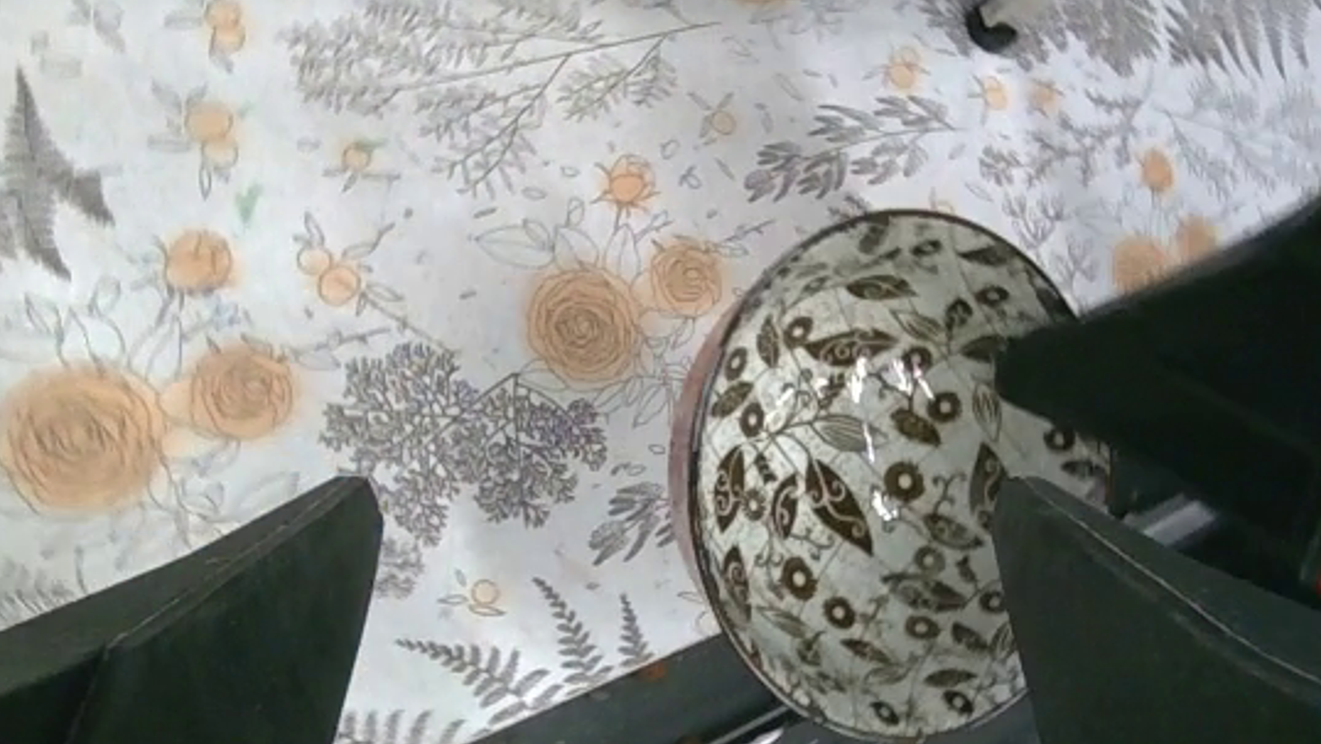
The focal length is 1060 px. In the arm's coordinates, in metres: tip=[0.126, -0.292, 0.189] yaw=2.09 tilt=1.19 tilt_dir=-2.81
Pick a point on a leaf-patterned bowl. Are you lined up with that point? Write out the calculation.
Leaf-patterned bowl: at (850, 443)
Spot straight below the gripper: (427, 569)
Offset right in the picture ≈ 0.090 m
Offset up in the picture ≈ 0.030 m
Picture right, in the arm's axes = (cos(yaw), sin(yaw)) = (cos(2.09), sin(2.09)) = (-0.496, 0.868)
Picture up, in the arm's axes = (-sin(yaw), cos(yaw)) = (-0.868, -0.496)
Move = offset right × picture right + offset up × picture up = 0.090 × (-0.496, 0.868) + 0.030 × (-0.868, -0.496) = (-0.071, 0.063) m
Target = tip + move = (0.126, -0.292) + (-0.071, 0.063) = (0.055, -0.229) m
Length of the move = √((-0.071)² + 0.063²) = 0.095 m
Lined up (within 0.02 m)? 0.095 ≥ 0.02, so no
